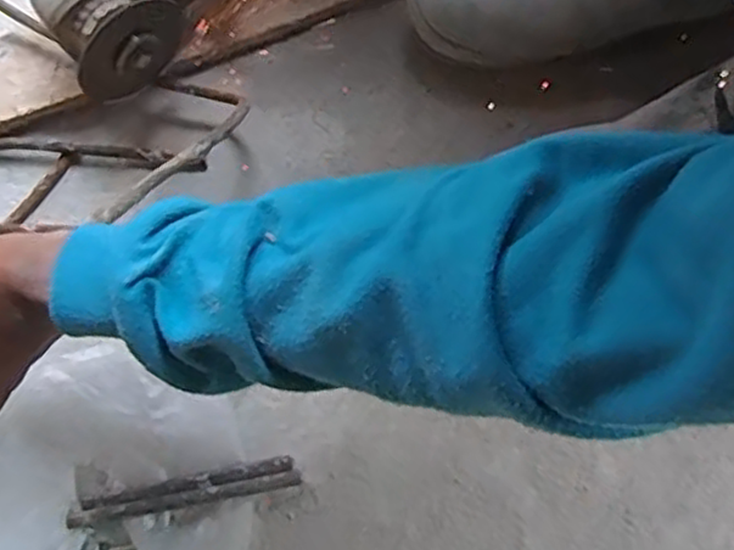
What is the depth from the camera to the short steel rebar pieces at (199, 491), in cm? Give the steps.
Edge pixels: (67, 518), (297, 469)
Actual size across the view ≈ 12.5 cm
Size in pixels = √((297 - 67)² + (518 - 469)²) = 235 px
Focal length ≈ 790 px
Distance from the camera = focal length × actual size / size in pixels = 790 × 12.5 / 235 = 42.0 cm
